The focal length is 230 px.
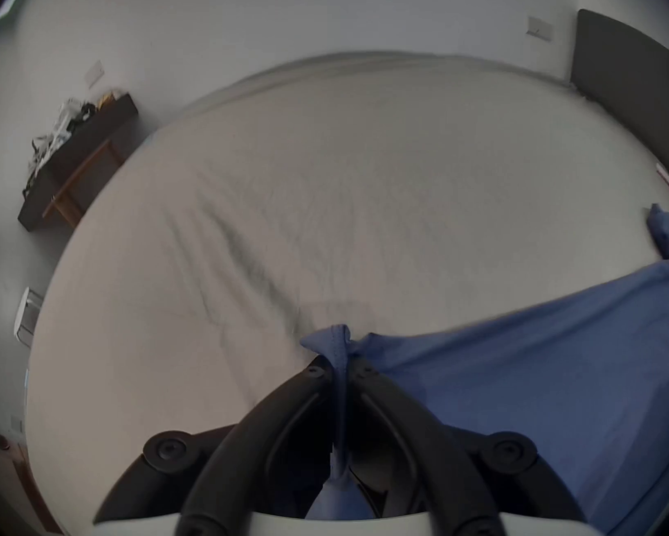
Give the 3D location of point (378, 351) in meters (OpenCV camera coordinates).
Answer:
(0.025, 0.048, 0.128)

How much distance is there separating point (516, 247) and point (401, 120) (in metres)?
0.222

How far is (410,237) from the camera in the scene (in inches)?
6.51

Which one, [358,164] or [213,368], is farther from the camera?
[358,164]

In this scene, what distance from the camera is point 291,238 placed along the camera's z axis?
186 millimetres

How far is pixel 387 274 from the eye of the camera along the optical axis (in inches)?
6.08

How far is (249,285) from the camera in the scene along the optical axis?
0.171 meters

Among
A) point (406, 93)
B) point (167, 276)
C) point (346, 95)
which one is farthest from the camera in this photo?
point (346, 95)

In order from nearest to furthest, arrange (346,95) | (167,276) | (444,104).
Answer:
(167,276) < (444,104) < (346,95)

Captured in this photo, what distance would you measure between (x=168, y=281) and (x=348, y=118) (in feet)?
0.997

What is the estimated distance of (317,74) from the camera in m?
0.474

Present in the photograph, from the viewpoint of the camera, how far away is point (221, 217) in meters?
0.220

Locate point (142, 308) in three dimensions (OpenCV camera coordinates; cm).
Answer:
(-19.3, 4.3, 18.1)

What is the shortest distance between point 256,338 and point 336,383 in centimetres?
7.8

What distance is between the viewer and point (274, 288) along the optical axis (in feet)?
0.541

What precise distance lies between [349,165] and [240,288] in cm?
15.9

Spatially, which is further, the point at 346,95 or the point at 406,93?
the point at 346,95

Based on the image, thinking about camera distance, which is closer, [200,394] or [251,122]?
[200,394]

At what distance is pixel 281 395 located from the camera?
75mm

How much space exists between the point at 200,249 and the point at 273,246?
0.083 metres

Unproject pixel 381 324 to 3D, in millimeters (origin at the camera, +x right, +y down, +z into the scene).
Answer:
(29, 35, 139)

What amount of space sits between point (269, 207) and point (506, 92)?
52.7cm

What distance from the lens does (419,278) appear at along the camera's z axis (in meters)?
0.149
